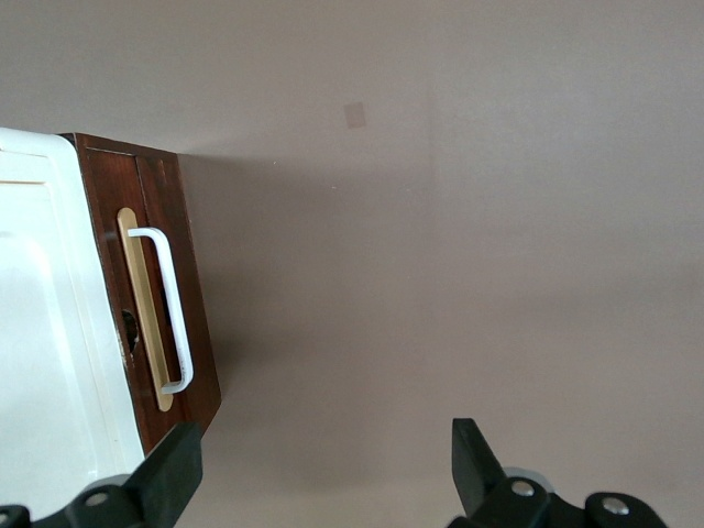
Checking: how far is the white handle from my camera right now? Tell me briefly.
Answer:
Approximately 431 mm.
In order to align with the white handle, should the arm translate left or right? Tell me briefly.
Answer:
The answer is left.
